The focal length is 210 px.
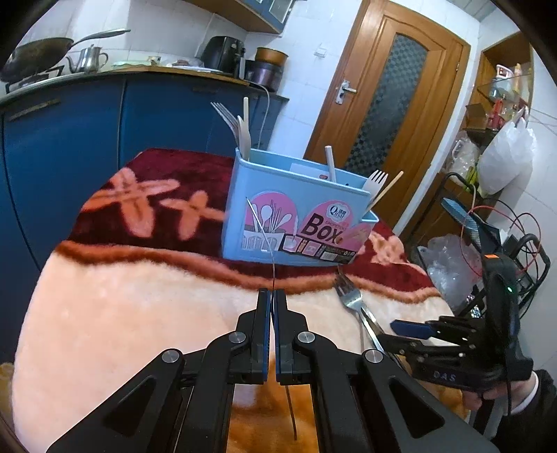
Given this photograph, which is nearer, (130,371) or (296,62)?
(130,371)

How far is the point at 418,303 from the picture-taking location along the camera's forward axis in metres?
0.266

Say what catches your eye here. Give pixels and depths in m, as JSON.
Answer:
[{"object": "light blue utensil box", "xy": [299, 215], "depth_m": 0.217}, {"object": "wooden door", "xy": [389, 115], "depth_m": 1.106}]

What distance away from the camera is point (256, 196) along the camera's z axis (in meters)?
0.195

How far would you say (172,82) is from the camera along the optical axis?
0.517 meters

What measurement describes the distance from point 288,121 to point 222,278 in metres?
1.540

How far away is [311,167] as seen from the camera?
253mm

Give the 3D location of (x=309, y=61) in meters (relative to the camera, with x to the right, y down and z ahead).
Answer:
(0.254, -1.267, 1.139)

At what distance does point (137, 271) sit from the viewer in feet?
0.573

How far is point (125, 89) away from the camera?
389 mm

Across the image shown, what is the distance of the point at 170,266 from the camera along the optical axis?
19.5 cm

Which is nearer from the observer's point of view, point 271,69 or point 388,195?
point 271,69

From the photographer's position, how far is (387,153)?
4.103 ft

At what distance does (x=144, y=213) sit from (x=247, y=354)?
0.797 feet

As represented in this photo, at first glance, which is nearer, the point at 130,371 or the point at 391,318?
the point at 130,371

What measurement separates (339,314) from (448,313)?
0.815 feet

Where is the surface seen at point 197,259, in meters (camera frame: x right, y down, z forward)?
(-0.080, 0.022, 0.215)

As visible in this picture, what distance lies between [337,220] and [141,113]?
26.23 inches
